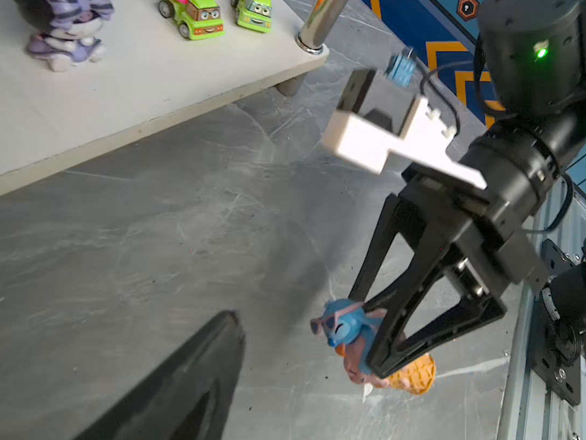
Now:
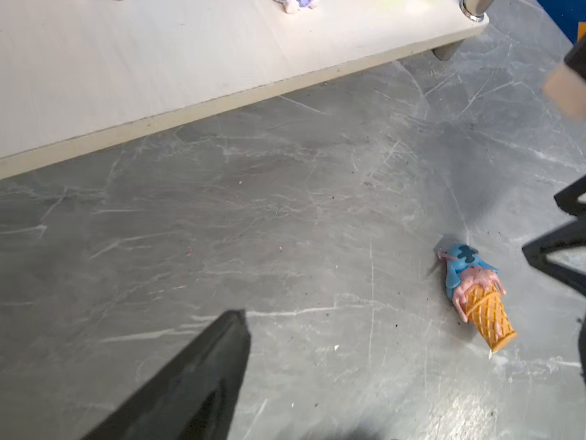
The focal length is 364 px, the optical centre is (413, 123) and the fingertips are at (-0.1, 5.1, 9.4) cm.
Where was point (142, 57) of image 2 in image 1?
out of view
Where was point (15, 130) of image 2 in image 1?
out of view
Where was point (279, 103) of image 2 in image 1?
[64, 180]
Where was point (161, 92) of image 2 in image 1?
out of view
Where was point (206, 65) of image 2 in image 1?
out of view
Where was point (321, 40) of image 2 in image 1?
[110, 99]
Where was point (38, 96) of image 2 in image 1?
out of view
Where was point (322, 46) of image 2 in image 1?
[112, 105]
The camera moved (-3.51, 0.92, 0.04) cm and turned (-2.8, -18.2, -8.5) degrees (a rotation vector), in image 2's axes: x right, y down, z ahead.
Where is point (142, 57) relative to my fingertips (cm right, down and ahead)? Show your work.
In image 1: out of view, so can't triangulate
Depth ≈ 20.2 cm
Right of the camera ≈ -15.0 cm
Down from the camera ≈ -3.4 cm
Offset = (right, down, depth) − fingertips = (-15.0, -3.4, 20.2) − (-0.1, 5.1, 9.4) = (-14.9, -8.5, 10.8) cm
Between the fingers? no
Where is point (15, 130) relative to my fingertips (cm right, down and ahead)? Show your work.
In image 1: out of view, so can't triangulate
Depth ≈ 16.0 cm
Right of the camera = (x − centre x) × depth / focal length = (15 − 413) × 16.0 / 364 = -17.5 cm
Down from the camera = (y − centre y) × depth / focal length = (130 − 123) × 16.0 / 364 = 0.3 cm
Offset = (right, down, depth) − fingertips = (-17.5, 0.3, 16.0) − (-0.1, 5.1, 9.4) = (-17.4, -4.8, 6.6) cm
Between the fingers? no
